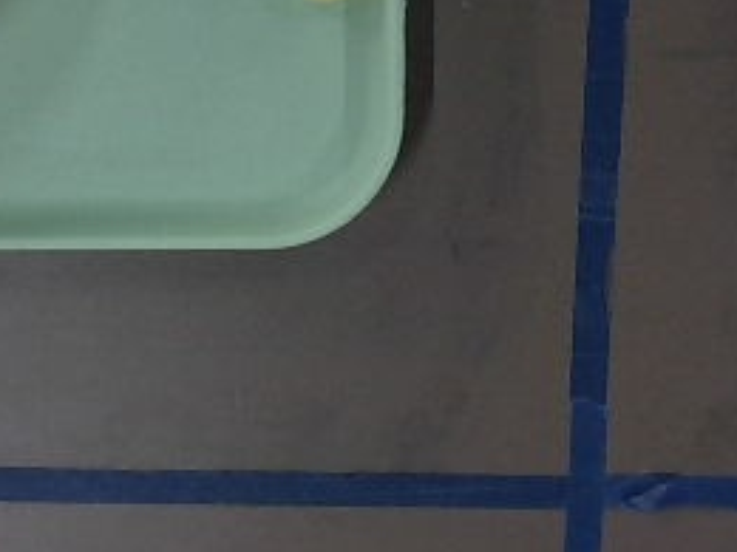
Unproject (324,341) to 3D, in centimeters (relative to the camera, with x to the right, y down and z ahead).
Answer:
(-1.1, 1.7, 34.5)

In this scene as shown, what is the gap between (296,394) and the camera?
0.35m

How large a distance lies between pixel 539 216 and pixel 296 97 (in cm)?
6.9

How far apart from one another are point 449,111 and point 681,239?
0.226ft

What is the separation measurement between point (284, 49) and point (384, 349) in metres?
0.08

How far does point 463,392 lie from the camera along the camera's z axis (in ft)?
1.14

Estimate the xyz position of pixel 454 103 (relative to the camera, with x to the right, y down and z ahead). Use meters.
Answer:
(0.022, -0.044, 0.329)

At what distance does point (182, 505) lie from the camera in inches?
14.06

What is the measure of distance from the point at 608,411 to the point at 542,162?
70 mm

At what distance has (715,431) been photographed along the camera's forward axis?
0.35m

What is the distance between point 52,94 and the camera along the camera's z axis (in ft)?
1.08

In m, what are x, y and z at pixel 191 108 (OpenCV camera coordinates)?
(-0.044, -0.042, 0.330)

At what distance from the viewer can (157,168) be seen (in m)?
0.33

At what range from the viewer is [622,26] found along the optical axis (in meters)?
0.32

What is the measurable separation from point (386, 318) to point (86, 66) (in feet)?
0.32

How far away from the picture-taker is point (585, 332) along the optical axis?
34.3cm

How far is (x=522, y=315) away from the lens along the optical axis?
34.2cm

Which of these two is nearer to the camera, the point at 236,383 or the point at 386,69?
the point at 386,69

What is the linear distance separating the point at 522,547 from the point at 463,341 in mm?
61

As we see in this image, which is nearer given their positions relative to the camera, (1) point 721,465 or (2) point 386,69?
(2) point 386,69
